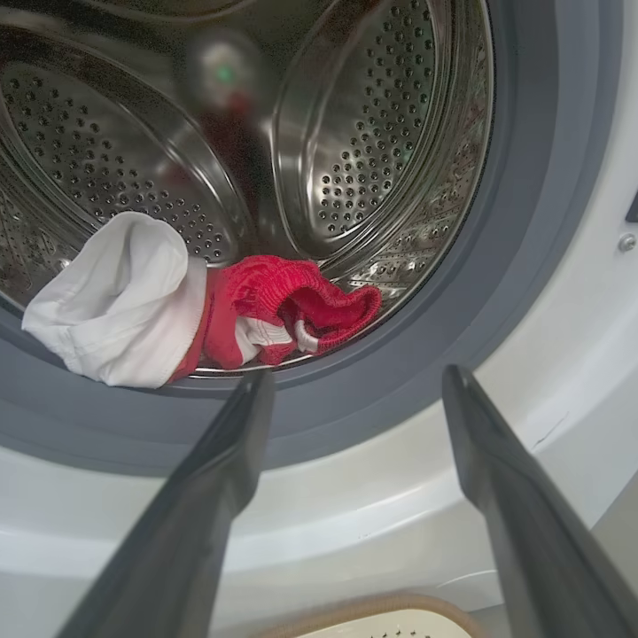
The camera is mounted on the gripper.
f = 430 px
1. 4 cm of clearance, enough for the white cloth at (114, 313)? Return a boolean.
False
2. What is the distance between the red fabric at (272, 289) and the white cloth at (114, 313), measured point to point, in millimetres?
90 mm
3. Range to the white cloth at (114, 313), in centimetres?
24.4 cm
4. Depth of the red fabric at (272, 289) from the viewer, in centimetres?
25.3 cm
